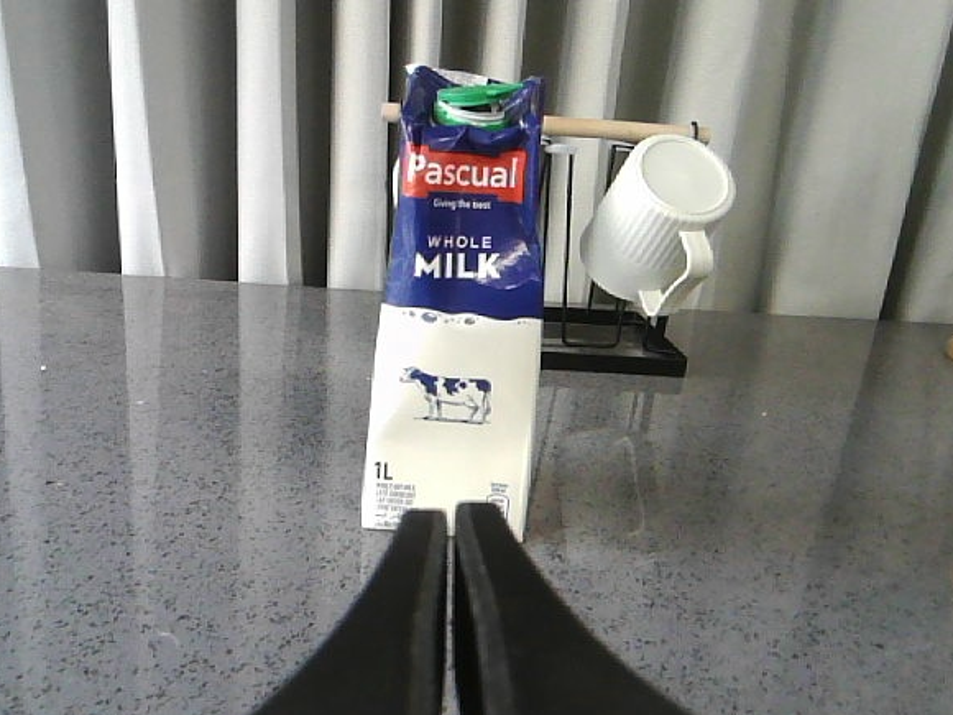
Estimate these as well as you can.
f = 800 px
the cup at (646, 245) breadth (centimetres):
8
